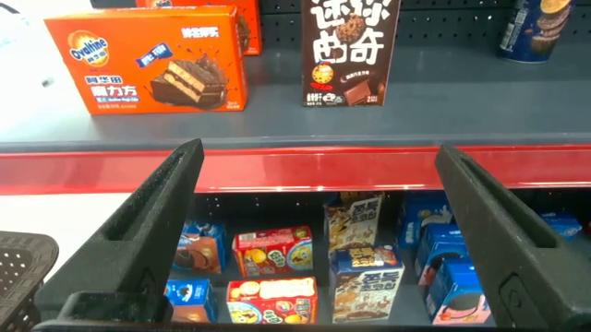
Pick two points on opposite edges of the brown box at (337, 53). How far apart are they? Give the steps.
True span ~ 8.9 cm
Opposite edges: (303, 53), (391, 53)
Span in the image = 391 - 303 = 88 px
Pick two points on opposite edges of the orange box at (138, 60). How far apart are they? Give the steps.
True span ~ 17.3 cm
Opposite edges: (66, 62), (242, 58)
Span in the image = sqrt((242 - 66)**2 + (62 - 58)**2) = 176 px
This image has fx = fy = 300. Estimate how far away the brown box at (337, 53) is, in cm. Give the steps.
Depth = focal length * true span / span in the image = 300 * 8.9 / 88 = 30.3 cm
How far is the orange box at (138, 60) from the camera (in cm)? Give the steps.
Depth = focal length * true span / span in the image = 300 * 17.3 / 176 = 29.5 cm
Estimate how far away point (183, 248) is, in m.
0.58
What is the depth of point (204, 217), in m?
0.61
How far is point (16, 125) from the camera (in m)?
0.31
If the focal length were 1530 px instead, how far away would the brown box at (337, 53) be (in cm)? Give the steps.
Depth = focal length * true span / span in the image = 1530 * 8.9 / 88 = 154.7 cm
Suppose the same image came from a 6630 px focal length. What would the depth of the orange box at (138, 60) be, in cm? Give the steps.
Depth = focal length * true span / span in the image = 6630 * 17.3 / 176 = 651.7 cm
